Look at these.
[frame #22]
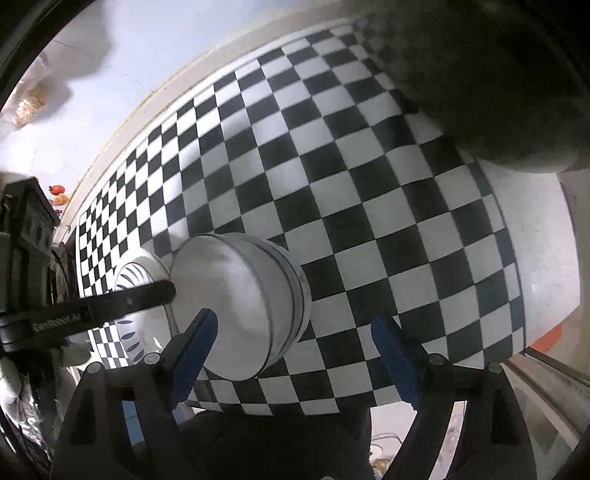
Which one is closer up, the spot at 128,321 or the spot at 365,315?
the spot at 365,315
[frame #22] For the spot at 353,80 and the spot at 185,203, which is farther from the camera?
the spot at 185,203
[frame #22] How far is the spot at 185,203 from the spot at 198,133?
around 9.4 cm
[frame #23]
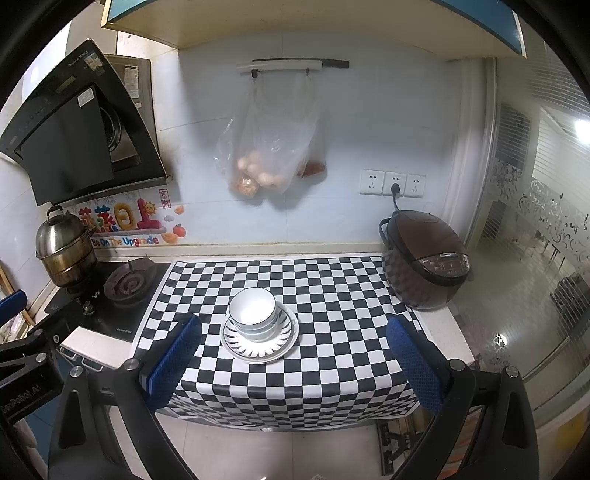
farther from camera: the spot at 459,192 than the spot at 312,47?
yep
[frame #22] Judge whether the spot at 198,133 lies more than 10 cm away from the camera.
yep
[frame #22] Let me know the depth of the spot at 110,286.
around 30.9 cm
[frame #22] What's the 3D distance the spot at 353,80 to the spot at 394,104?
around 5.3 cm
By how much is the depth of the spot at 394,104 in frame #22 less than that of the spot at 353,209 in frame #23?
55.1 cm
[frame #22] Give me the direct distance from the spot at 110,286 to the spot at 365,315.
around 42.6 cm
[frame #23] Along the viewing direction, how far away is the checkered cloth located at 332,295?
around 63.4 cm
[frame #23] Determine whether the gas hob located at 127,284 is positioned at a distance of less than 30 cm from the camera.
nope
